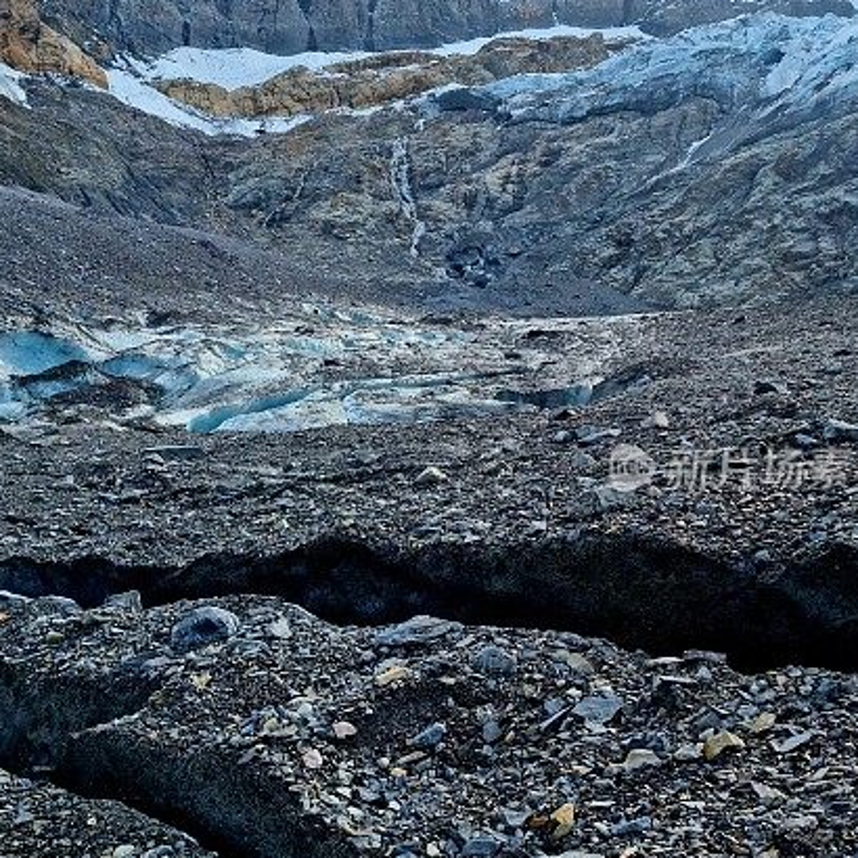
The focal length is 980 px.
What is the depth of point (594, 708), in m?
4.96
